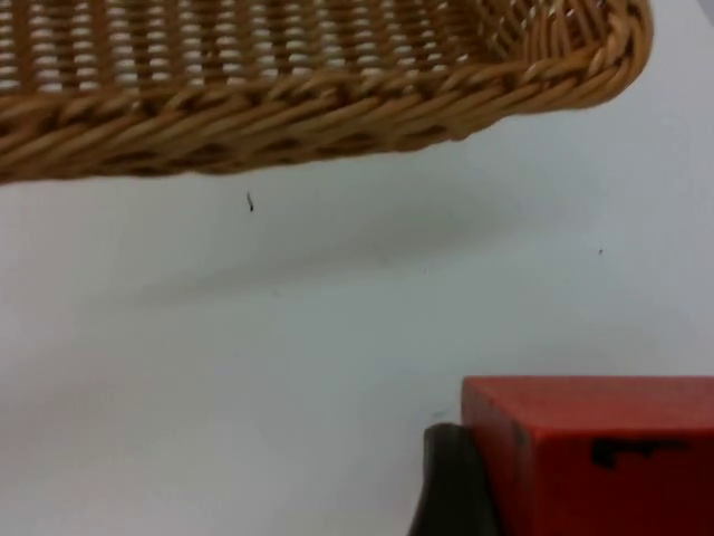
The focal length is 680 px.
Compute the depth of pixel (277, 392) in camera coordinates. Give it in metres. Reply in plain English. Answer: 0.411 meters from the camera.
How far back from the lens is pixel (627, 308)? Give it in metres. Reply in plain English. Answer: 0.485 meters or so.
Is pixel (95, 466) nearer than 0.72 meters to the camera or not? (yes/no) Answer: Yes
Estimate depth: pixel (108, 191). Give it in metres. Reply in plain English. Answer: Approximately 0.440 meters.
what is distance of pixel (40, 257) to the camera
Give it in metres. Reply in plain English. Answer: 0.414 meters.
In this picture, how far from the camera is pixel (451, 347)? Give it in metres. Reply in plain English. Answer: It's roughly 0.445 meters from the lens.
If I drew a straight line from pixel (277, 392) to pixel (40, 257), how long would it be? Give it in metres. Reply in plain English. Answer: Around 0.165 meters, point to point.
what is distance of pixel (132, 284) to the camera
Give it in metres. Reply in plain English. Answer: Estimated at 0.419 meters.
